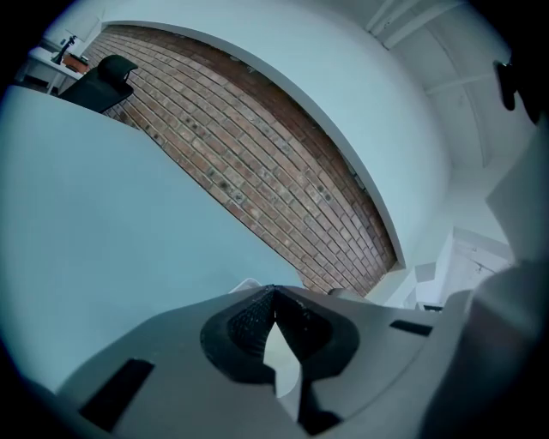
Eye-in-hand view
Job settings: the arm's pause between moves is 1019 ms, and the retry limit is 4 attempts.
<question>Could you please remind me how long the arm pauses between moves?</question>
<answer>1019 ms</answer>
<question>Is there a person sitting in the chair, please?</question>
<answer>No, it's empty.</answer>
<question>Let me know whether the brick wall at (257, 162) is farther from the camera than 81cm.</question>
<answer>No</answer>
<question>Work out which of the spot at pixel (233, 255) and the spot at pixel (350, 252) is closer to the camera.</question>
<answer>spot at pixel (233, 255)</answer>
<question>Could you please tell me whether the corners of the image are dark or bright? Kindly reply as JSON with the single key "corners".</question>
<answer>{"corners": "dark"}</answer>
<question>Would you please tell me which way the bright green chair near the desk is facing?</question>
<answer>The chair near the desk is actually black, not bright green, and I can't tell for certain which way it faces.</answer>
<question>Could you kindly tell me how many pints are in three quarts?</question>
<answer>Six pints</answer>
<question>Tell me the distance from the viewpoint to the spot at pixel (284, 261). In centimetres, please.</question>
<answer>73.2</answer>
